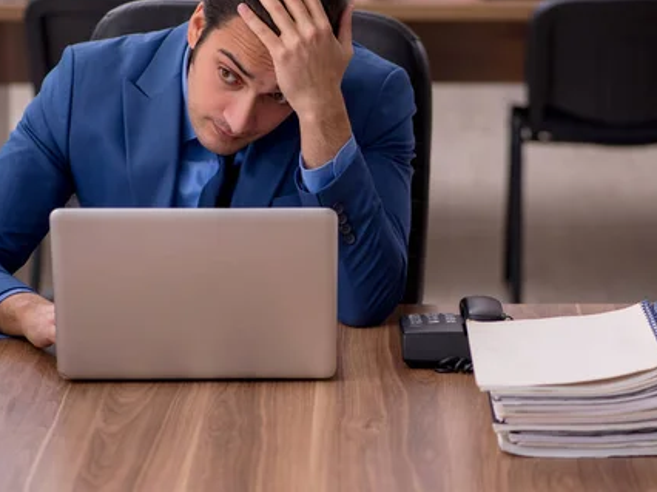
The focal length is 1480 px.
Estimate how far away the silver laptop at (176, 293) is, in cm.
143.8
